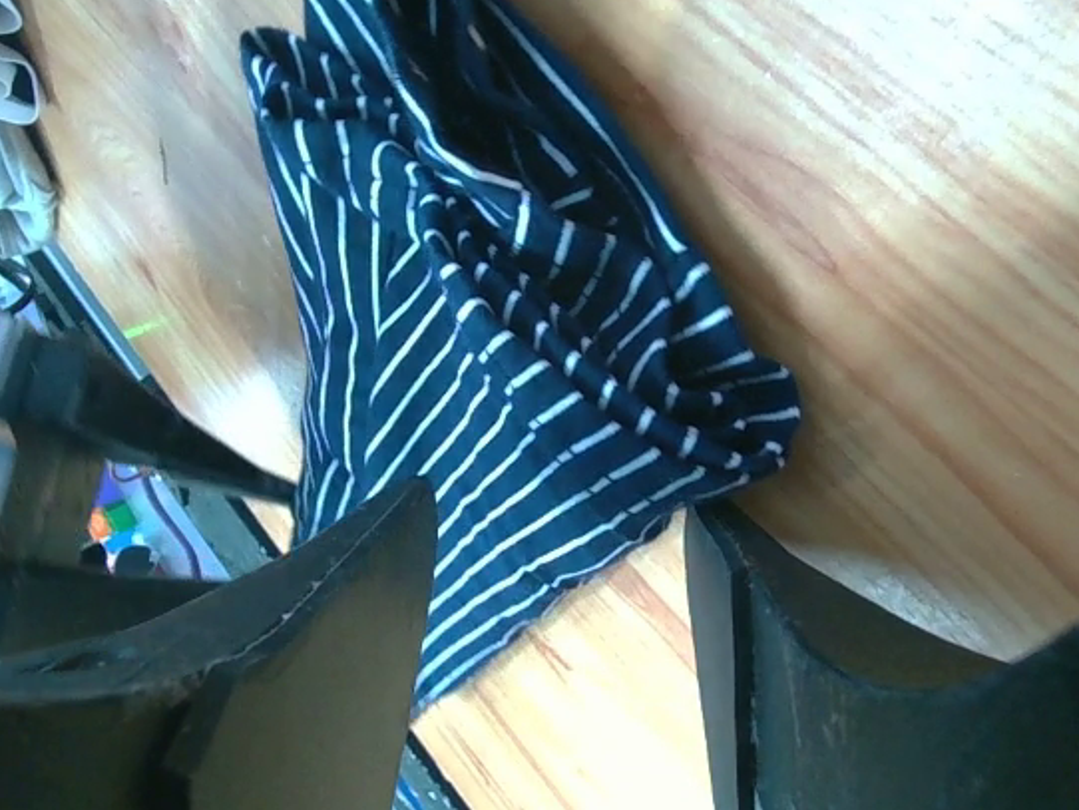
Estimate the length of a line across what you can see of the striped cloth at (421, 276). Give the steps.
Actual size ≈ 12.8 cm
Edges: (253, 32), (615, 558)
Size in pixels = √((615 - 253)² + (558 - 32)²) = 639 px
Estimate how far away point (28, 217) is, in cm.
45.9
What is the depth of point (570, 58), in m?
0.126
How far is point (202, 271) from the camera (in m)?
0.314
